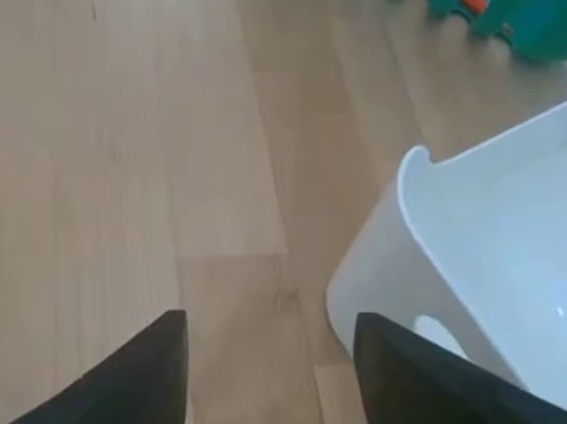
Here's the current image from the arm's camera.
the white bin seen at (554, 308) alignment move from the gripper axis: Right: 13.5 centimeters; down: 4.2 centimeters
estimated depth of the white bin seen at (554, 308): 22.4 centimeters
